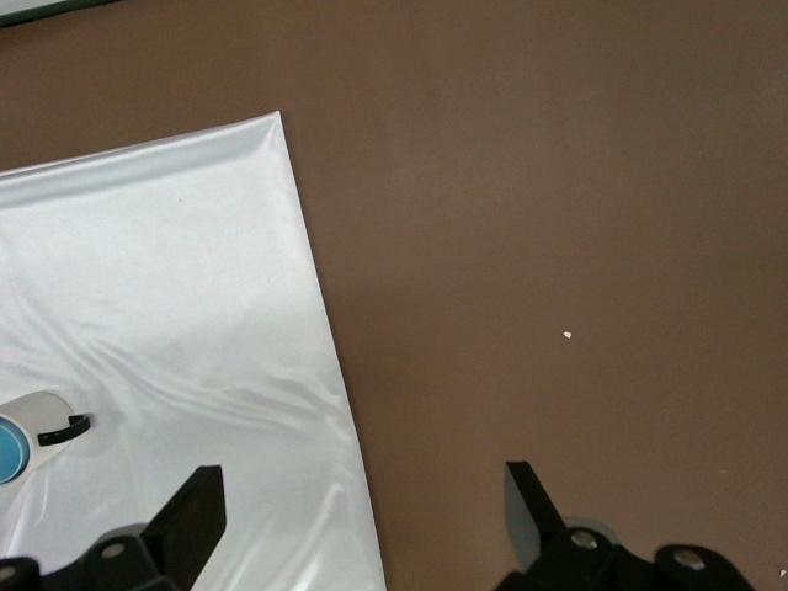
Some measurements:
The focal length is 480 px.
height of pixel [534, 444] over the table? around 0.00 metres
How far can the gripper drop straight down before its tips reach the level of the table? around 0.45 metres
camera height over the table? around 0.61 metres
